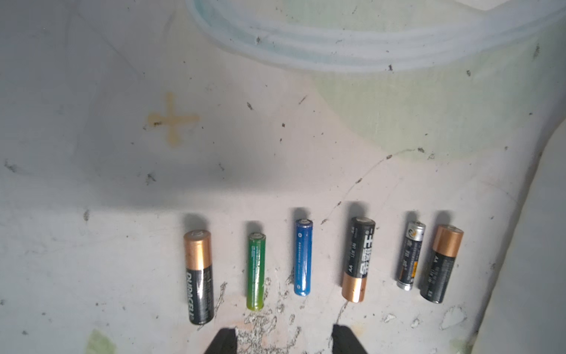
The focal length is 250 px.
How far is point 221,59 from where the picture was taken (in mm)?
125

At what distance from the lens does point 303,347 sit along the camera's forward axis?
0.168m

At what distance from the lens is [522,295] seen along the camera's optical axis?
6.25 inches

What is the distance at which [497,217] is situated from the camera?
0.174 meters

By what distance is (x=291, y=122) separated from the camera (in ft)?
0.450

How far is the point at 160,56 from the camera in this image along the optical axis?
4.75 inches

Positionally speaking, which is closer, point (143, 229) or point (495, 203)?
point (143, 229)

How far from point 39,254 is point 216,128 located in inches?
4.30

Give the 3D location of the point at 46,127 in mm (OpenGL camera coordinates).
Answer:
(-110, 22, -118)

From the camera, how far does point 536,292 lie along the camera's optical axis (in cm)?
15.1

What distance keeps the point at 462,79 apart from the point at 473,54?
1.4 cm

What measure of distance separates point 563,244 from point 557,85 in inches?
3.67

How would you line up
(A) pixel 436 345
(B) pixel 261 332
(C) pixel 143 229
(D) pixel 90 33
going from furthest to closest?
(A) pixel 436 345, (B) pixel 261 332, (C) pixel 143 229, (D) pixel 90 33

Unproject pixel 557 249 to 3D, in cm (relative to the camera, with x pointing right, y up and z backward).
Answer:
(16.1, -4.0, -14.4)

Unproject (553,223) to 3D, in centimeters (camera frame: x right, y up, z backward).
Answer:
(16.3, -2.6, -14.9)

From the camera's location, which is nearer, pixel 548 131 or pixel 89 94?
pixel 89 94

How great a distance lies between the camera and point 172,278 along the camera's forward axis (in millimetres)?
143

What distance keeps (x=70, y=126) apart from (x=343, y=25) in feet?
0.463

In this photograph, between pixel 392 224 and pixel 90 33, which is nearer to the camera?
pixel 90 33

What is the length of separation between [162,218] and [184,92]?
2.48 inches

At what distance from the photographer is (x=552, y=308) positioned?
0.141m

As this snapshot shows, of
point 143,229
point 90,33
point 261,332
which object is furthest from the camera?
point 261,332

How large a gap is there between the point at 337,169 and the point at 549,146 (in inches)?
5.50
